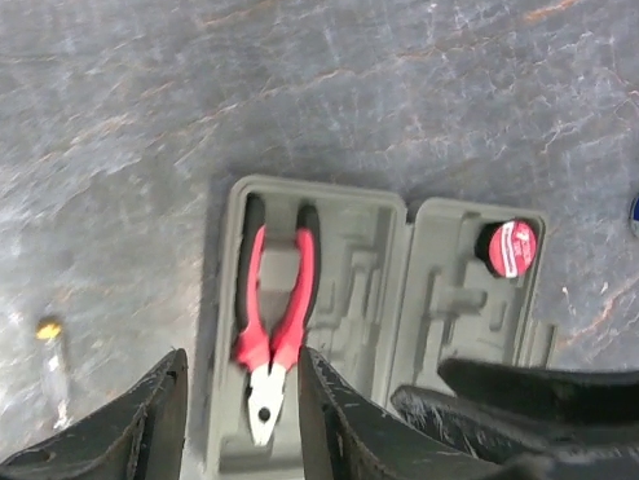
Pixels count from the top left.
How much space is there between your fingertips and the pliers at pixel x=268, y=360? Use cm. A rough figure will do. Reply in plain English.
18 cm.
